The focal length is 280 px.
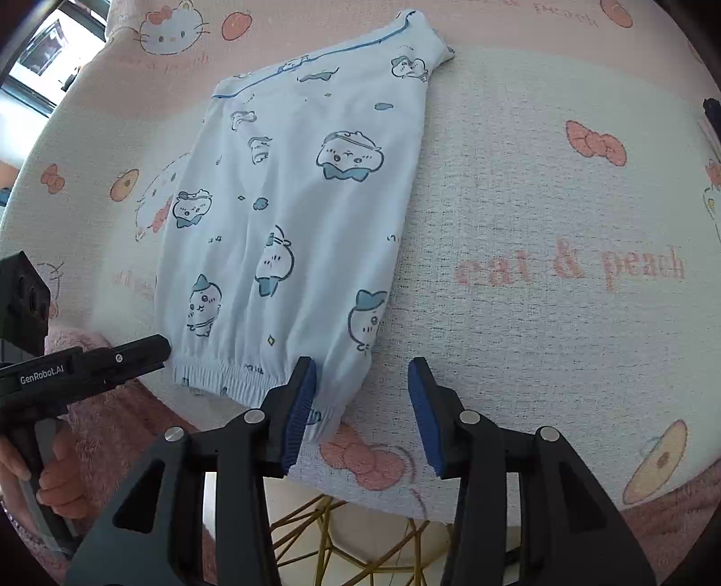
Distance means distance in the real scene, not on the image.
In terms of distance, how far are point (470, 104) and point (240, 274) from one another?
19.2 centimetres

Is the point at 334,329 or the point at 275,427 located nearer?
the point at 275,427

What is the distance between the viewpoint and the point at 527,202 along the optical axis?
12.6cm

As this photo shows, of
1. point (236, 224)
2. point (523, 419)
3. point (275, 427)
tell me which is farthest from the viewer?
point (236, 224)

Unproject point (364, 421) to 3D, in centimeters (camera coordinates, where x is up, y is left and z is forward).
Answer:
(-6.4, -0.2, 13.4)

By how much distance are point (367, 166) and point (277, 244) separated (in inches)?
2.58

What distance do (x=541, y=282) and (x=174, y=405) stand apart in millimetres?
276

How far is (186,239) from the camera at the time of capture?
18.8 cm

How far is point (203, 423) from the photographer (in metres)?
0.170

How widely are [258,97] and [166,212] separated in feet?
0.507

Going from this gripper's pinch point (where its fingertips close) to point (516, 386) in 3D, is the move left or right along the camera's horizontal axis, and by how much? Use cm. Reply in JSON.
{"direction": "right", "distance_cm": 7.3}

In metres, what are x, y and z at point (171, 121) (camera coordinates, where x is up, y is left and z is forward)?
(0.274, 0.294, 0.293)

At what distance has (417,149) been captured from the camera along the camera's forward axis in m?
0.143

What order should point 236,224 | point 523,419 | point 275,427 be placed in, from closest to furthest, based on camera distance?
point 275,427, point 523,419, point 236,224

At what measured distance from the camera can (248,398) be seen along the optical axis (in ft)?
0.470

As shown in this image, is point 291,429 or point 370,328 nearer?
point 291,429

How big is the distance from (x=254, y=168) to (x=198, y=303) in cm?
10.1

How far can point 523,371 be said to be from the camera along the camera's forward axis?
0.112 m

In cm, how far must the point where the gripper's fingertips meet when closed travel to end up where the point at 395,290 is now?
4.5

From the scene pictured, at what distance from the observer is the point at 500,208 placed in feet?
0.430

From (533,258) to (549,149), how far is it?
7.8cm

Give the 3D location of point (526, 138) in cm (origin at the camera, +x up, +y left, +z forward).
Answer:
(10.0, -10.5, 13.1)

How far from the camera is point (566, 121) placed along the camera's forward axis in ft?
0.399

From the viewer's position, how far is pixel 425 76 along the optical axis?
0.484 ft

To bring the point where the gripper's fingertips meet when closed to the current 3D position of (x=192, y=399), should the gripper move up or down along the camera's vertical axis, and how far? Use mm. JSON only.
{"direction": "down", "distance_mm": 44}

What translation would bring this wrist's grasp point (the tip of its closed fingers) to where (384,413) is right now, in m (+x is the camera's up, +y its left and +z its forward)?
(-0.022, -0.011, 0.002)

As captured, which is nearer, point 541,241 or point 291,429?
point 291,429
